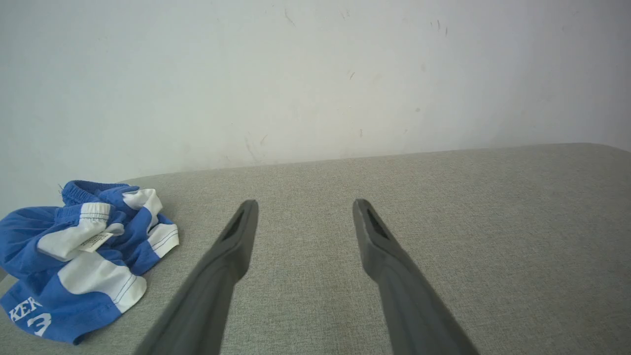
A string stretched from point (121, 81) to point (355, 97) would measure 47.3 centimetres.
The camera sees point (273, 267) at a depth of 24.8 centimetres.
Looking at point (355, 97) and point (168, 267), the camera sits closer to point (168, 267).
From the lens, point (333, 214) is about 30.2 centimetres away.
